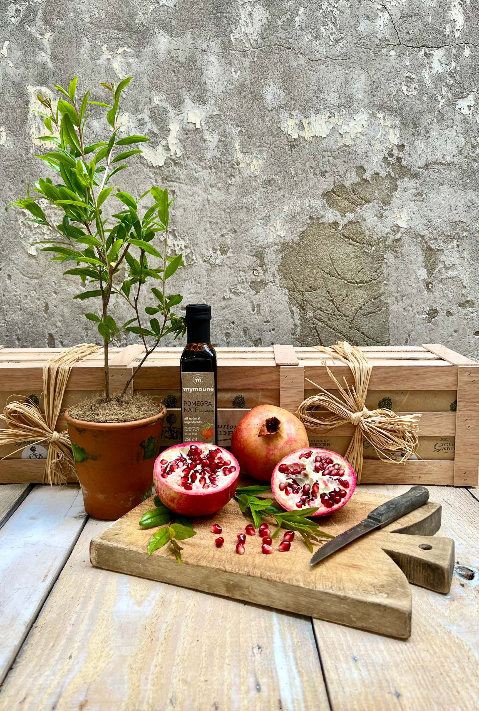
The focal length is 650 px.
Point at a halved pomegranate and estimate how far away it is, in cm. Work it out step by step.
Location: (196, 478)
Edge pixels: (153, 480), (238, 475)
Apparent size = √((238 - 153)² + (480 - 475)²) = 85 px
Physical size ≈ 9.4 cm
Distance = focal length × physical size / apparent size = 650 × 9.4 / 85 = 71.9 cm
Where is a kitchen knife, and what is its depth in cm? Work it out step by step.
Location: (375, 520)
Edge pixels: (311, 559), (426, 489)
Apparent size = √((426 - 311)² + (559 - 489)²) = 135 px
Physical size ≈ 14.2 cm
Distance = focal length × physical size / apparent size = 650 × 14.2 / 135 = 68.4 cm
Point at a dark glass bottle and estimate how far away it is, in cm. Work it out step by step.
Location: (199, 377)
Edge pixels: (198, 303), (199, 442)
Apparent size = √((199 - 198)² + (442 - 303)²) = 139 px
Physical size ≈ 17.2 cm
Distance = focal length × physical size / apparent size = 650 × 17.2 / 139 = 80.4 cm
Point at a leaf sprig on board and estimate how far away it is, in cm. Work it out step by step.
Location: (279, 515)
Edge pixels: (235, 493), (333, 537)
Apparent size = √((333 - 235)² + (537 - 493)²) = 107 px
Physical size ≈ 11.6 cm
Distance = focal length × physical size / apparent size = 650 × 11.6 / 107 = 70.5 cm
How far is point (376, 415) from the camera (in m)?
0.843
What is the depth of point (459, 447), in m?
0.869
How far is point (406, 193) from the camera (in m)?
1.018
